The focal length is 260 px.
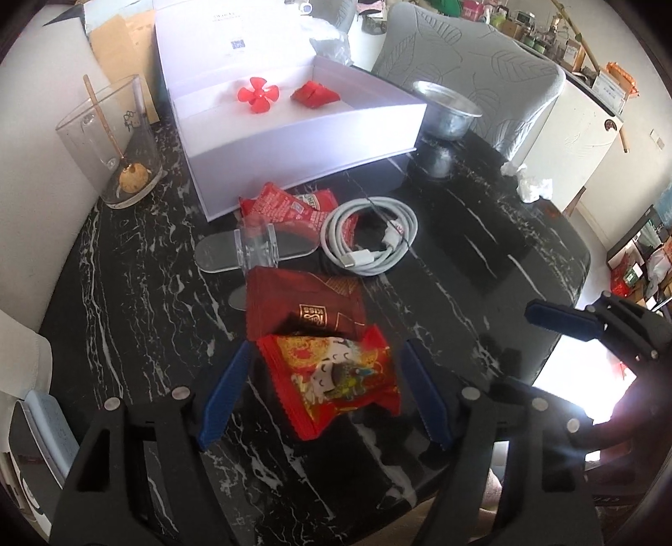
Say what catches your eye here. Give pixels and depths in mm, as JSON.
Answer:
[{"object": "worktop", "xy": [483, 252], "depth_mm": 186}]

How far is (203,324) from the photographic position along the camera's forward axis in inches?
5.59

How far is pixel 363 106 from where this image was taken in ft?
0.91

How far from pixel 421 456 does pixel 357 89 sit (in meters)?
0.37

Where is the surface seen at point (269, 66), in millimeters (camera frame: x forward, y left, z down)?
(276, 83, -289)

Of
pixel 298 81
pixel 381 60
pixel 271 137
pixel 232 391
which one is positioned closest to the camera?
pixel 232 391

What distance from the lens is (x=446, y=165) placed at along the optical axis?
0.24 metres

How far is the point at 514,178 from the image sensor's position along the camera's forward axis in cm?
25.7

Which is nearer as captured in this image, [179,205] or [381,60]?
[179,205]

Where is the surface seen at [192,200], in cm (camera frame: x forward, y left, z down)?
(19.4, 11.6, -5.9)

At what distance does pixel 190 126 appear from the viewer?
0.838ft

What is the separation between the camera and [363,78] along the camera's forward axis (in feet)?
0.82

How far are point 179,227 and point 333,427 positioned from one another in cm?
17.8

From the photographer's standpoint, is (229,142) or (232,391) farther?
(229,142)

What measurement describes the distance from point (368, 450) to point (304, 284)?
10.0cm

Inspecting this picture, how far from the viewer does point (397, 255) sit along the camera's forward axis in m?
0.17

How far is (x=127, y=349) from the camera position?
0.13m

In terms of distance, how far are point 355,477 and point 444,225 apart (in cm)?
19.1
